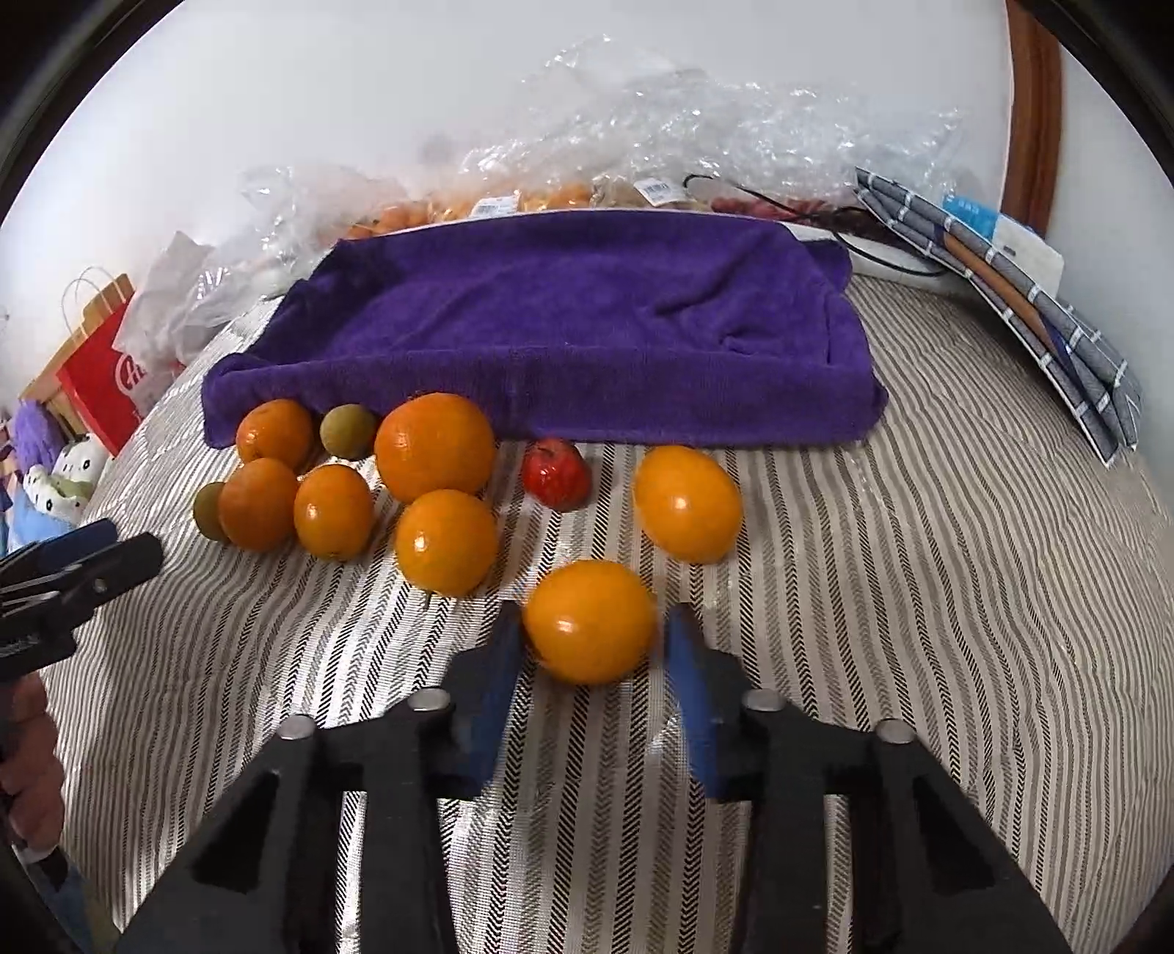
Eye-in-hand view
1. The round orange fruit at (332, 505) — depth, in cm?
The round orange fruit at (332, 505) sits about 13.6 centimetres away.
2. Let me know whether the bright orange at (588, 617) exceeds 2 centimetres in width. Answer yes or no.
Yes.
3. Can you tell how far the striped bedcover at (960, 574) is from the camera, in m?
Depth: 0.125 metres.
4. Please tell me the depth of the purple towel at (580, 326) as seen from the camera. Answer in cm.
About 23.0 centimetres from the camera.
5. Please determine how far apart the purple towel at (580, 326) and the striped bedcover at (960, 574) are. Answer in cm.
About 21.4 centimetres.
